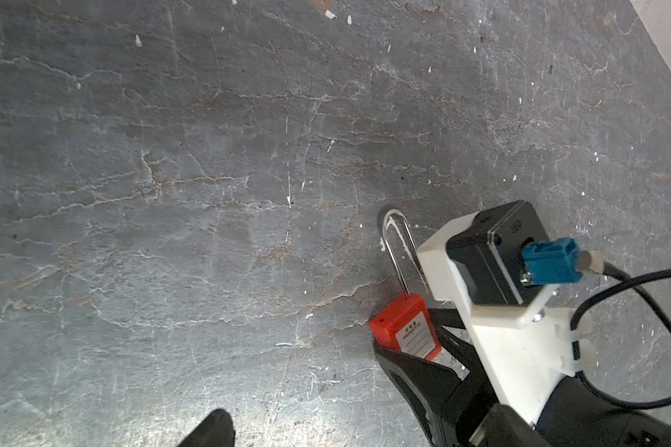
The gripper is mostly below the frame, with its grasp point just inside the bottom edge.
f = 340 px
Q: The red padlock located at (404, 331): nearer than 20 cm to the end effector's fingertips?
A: Yes.
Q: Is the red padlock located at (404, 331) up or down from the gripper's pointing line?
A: Down.
